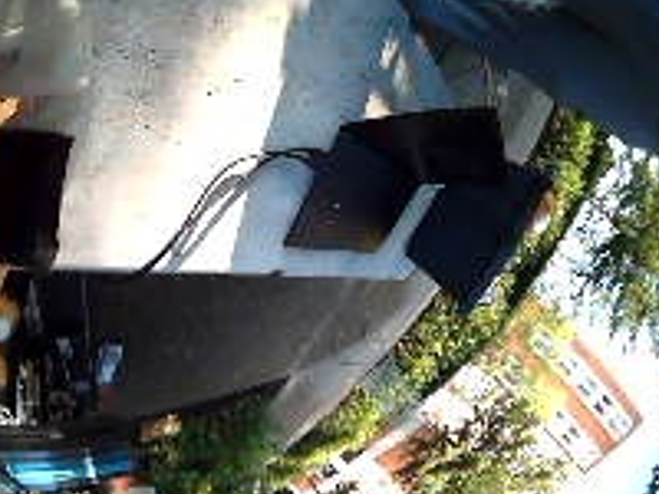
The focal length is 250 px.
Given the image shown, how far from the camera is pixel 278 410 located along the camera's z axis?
2.438m

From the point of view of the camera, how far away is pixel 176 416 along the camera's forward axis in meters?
1.360

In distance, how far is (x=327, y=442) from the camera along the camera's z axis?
4.154 meters

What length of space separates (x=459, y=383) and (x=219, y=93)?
6068 millimetres

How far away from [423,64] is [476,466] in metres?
4.765

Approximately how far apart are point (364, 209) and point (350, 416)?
4899 mm

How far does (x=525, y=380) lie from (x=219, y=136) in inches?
235.53

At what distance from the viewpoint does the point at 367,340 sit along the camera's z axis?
2946 millimetres

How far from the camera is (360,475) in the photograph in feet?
14.104

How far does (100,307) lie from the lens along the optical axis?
27.30 inches

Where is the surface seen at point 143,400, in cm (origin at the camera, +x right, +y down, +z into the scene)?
(-110.4, 89.0, 104.9)

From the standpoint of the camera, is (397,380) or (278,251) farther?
(397,380)

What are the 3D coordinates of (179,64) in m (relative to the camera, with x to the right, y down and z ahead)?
(-0.157, -0.207, 0.207)

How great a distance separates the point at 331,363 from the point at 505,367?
4039 mm

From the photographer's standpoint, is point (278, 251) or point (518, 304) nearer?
point (278, 251)

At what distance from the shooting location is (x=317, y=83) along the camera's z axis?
1.088ft

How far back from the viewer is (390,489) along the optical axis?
140.78 inches

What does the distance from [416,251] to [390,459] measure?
589.2cm

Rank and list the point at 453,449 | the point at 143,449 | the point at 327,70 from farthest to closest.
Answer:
the point at 453,449 > the point at 143,449 > the point at 327,70

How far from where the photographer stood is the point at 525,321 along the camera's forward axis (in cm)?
404.4

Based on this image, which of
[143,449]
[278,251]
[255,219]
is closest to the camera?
[255,219]

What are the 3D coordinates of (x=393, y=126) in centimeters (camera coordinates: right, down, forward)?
(9.8, -18.2, 35.4)

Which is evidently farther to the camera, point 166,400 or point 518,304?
point 518,304
